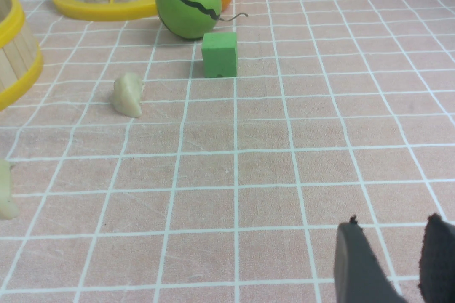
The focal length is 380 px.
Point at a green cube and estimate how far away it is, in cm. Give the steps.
Pixel: (219, 42)
Edges: (219, 32), (220, 76)
Apparent span = √((220 − 219)² + (76 − 32)²) = 44 px
Real span ≈ 4.5 cm
Distance = focal length × real span ÷ apparent span = 380 × 4.5 ÷ 44 = 38.9 cm
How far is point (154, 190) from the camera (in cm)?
29.3
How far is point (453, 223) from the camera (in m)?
0.260
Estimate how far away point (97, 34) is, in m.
0.486
